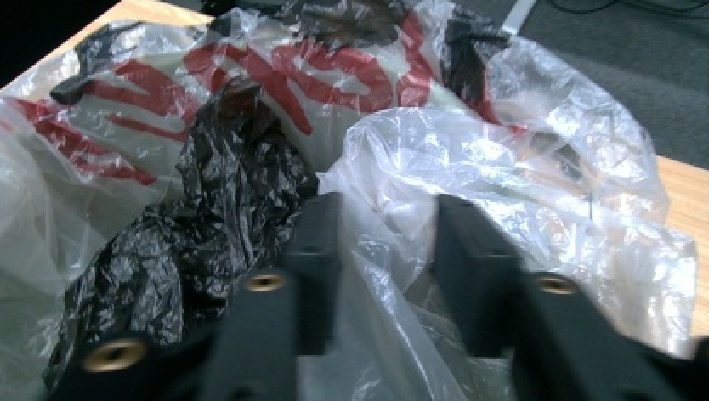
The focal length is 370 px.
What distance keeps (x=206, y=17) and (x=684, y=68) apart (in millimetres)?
1550

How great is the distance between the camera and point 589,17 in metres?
1.42

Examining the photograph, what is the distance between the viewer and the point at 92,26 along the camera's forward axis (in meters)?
0.52

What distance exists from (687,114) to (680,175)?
113.9 centimetres

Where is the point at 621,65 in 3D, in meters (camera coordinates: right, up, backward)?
(0.944, 0.478, -1.289)

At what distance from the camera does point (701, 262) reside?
303 mm

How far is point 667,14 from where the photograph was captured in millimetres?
1405

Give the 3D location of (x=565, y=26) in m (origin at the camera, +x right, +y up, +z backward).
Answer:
(0.815, 0.674, -1.409)

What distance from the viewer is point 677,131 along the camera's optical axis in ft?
3.71

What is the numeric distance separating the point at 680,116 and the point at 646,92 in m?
0.13

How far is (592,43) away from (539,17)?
0.22 meters

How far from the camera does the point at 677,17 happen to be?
4.563ft

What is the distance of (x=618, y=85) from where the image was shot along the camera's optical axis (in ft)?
4.08

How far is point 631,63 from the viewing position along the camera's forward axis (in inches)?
50.84

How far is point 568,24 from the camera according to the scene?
4.631 ft

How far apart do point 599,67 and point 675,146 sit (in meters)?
0.38

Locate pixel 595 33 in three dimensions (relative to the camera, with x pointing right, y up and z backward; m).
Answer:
(0.916, 0.635, -1.382)
